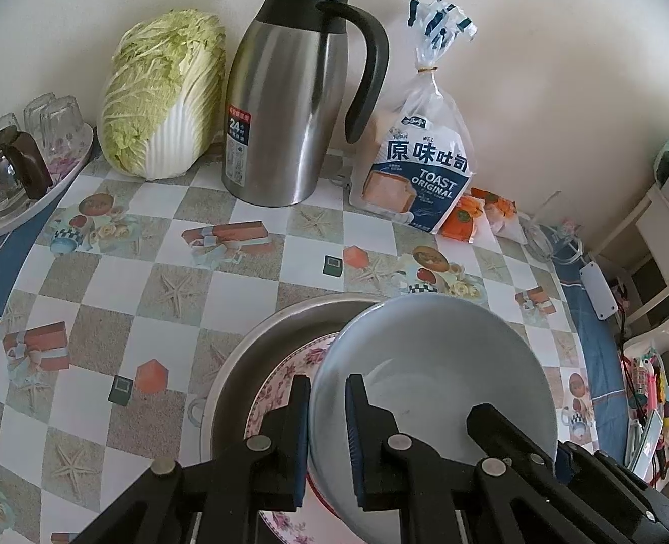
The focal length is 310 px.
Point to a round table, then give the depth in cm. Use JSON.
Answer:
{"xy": [90, 281], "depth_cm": 24.2}

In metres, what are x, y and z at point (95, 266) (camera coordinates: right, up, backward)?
(-0.249, 0.013, -0.253)

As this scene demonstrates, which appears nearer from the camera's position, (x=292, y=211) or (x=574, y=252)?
(x=292, y=211)

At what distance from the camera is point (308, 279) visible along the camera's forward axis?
0.313 m

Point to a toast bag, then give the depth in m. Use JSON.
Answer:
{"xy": [422, 171], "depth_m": 0.330}

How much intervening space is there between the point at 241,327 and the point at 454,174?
281 millimetres

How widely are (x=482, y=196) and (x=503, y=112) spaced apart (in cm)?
15.3

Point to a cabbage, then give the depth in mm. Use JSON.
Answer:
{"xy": [160, 95], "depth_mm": 231}

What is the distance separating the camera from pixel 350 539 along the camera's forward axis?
5.97 inches

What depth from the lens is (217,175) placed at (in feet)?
1.236

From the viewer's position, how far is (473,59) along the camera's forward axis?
13.19 inches

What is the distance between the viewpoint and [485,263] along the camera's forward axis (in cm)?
41.4

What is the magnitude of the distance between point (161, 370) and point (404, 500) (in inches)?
9.13

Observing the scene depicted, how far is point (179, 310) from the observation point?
25.7 centimetres

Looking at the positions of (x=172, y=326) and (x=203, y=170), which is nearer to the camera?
(x=172, y=326)

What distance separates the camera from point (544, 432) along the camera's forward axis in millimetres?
106

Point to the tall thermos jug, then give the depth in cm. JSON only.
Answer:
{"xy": [286, 105], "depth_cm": 27.1}

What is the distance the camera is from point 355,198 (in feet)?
1.280

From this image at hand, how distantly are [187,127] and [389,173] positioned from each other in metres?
0.233

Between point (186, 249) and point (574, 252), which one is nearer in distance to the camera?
point (186, 249)

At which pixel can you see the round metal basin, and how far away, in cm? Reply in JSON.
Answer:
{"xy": [246, 362], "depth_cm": 19.8}

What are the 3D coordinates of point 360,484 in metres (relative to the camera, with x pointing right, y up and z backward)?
(0.007, -0.053, -0.064)
